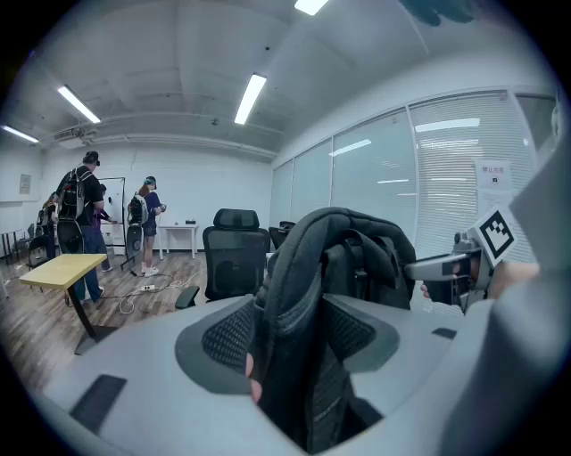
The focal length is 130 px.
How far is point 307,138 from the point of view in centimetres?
225.9

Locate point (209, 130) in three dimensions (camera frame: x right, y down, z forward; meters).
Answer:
(-1.928, -2.473, 2.669)

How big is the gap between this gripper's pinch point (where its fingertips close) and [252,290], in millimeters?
1036

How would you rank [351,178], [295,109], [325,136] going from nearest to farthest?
1. [351,178]
2. [325,136]
3. [295,109]

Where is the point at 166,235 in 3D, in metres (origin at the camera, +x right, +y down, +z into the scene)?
(-2.963, 0.181, 2.689)

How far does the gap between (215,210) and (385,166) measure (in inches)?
140.20

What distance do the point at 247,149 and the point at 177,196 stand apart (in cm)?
210.0

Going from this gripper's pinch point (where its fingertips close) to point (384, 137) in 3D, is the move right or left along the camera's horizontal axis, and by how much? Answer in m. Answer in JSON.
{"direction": "right", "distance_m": 1.075}

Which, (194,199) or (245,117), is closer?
(245,117)

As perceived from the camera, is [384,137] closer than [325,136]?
Yes

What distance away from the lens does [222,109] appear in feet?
8.224

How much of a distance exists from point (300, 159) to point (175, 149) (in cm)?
317.3

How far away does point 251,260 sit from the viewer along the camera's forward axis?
1027mm

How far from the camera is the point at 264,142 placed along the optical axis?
3320 millimetres

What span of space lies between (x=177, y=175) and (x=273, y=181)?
254.1 cm

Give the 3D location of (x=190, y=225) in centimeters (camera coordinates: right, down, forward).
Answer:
(-222.7, -6.0, 276.0)

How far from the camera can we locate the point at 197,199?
3.005 metres

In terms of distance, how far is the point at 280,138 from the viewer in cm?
320.5

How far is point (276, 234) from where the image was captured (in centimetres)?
171.5

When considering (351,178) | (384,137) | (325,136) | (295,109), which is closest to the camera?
(384,137)

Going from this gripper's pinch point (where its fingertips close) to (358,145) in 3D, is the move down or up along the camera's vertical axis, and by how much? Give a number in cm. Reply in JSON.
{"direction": "up", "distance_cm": 109.2}

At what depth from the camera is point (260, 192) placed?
3.738 metres

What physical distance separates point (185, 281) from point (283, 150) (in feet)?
11.253

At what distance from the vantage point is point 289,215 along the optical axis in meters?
2.827

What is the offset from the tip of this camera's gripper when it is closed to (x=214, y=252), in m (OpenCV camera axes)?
(-0.553, 0.133, 0.841)

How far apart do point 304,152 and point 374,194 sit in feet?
5.363
